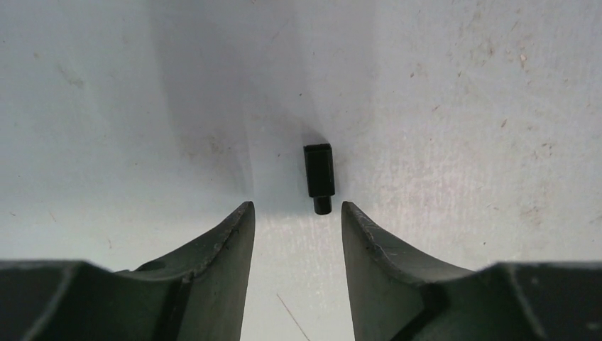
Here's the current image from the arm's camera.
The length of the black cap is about 35 mm.
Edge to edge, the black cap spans 13 mm.
